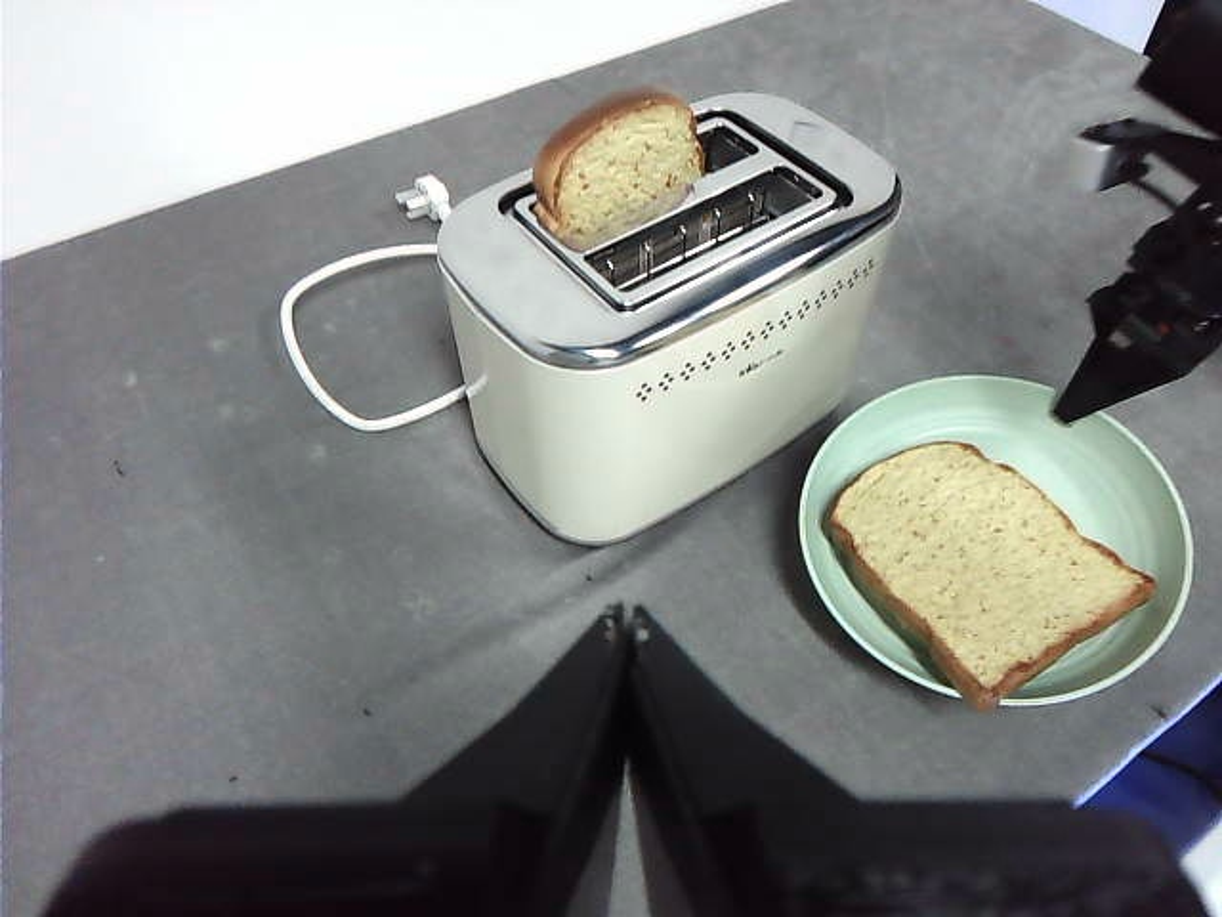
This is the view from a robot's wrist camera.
Q: nearer the camera? the bread at column 944, row 533 or the cream toaster at column 638, row 367
A: the cream toaster
Q: Before I do anything, I need to know how wide the bread at column 944, row 533 is.
A: 0.146 m
Q: Depth to the pale green plate, please.
A: 0.523 m
